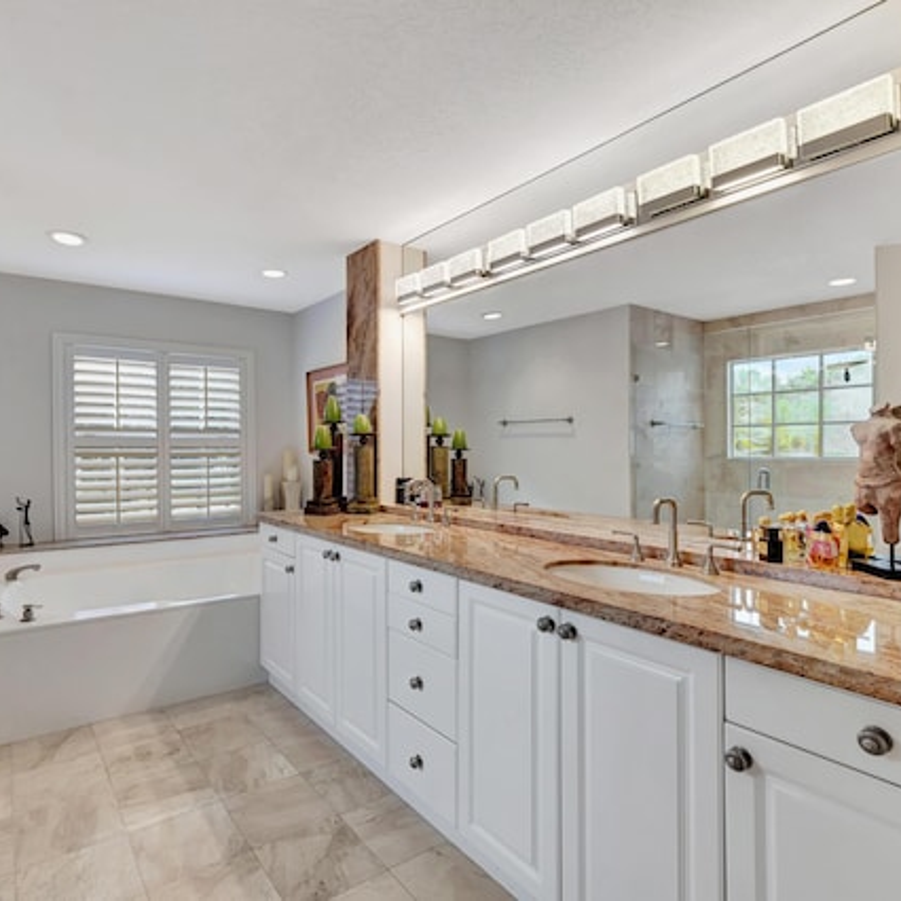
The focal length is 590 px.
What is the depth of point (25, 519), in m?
3.713
